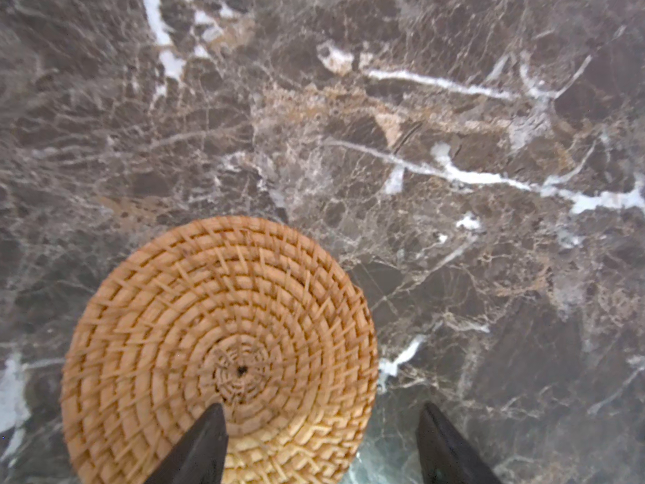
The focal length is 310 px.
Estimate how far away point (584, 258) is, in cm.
16.2
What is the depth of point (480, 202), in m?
0.149
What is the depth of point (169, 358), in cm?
10.6
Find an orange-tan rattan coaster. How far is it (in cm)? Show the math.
Pixel: (229, 317)
Edge pixels: (65, 360), (377, 375)
Apparent size = sqrt((377 - 65)**2 + (375 - 360)**2) = 312 px
True size ~ 10.7 cm
Distance from the camera = focal length * true size / apparent size = 310 * 10.7 / 312 = 10.6 cm
